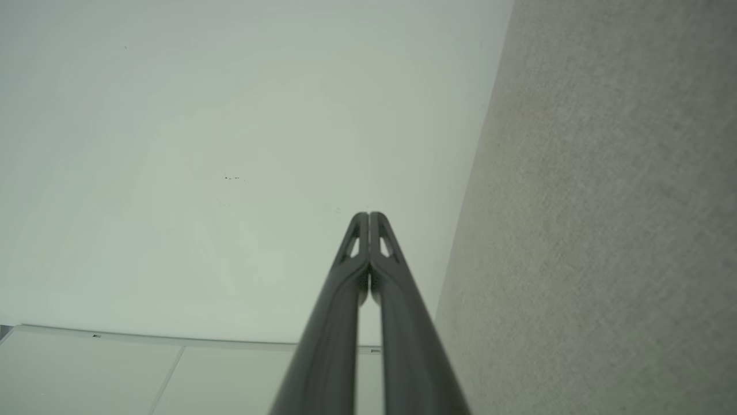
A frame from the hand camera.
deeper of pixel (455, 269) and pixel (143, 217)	Pixel (143, 217)
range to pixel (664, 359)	0.129 metres
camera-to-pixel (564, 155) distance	0.202 metres
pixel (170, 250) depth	0.763 metres
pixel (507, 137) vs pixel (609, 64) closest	Pixel (609, 64)
